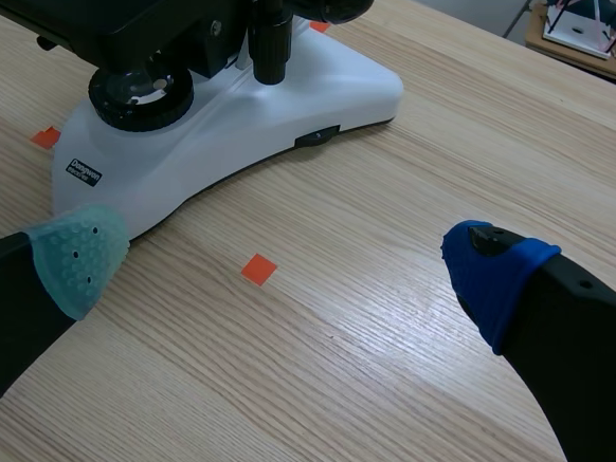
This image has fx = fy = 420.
<question>What distance separates the slim black stage knob seen at (270, 39) from point (393, 206), in cm? Leave out the unit. Answer "absent" if you can't see it.</question>
<answer>16.1</answer>
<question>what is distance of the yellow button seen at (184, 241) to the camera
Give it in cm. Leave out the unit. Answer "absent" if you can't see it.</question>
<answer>absent</answer>
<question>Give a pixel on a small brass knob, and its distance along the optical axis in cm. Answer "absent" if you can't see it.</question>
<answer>absent</answer>
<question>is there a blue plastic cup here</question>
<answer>No</answer>
